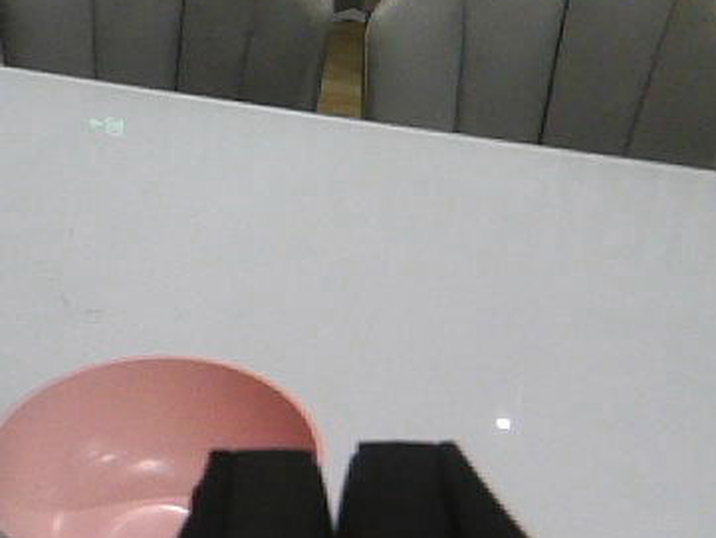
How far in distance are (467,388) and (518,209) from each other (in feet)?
0.815

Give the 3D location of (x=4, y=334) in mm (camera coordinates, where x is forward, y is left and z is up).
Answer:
(546, 200, -37)

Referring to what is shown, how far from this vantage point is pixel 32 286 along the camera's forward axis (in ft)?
1.950

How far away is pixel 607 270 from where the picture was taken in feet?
2.244

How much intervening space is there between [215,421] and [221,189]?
1.108ft

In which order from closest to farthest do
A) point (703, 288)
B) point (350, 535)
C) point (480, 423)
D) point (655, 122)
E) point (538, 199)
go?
1. point (350, 535)
2. point (480, 423)
3. point (703, 288)
4. point (538, 199)
5. point (655, 122)

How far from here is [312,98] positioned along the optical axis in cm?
130.9

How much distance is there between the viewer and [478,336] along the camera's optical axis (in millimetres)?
594

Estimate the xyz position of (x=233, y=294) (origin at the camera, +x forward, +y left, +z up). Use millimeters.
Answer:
(611, 79, -16)

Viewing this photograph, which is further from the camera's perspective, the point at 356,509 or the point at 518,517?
the point at 518,517

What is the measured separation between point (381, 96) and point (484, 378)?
2.483 feet

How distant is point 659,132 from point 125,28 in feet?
2.496

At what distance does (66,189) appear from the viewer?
722 mm

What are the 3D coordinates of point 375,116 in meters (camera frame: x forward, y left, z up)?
(1.268, -0.023, 0.199)

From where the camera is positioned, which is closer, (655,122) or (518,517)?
(518,517)

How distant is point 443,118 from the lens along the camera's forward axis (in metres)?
1.307

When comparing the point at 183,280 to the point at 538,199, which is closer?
the point at 183,280

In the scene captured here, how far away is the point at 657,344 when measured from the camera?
0.606 m

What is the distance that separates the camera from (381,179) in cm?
79.1

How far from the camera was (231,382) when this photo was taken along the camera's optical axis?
439mm

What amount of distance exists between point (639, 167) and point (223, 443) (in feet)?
1.802

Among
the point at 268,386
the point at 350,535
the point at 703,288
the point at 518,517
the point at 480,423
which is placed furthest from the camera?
the point at 703,288

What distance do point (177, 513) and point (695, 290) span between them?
0.405 metres
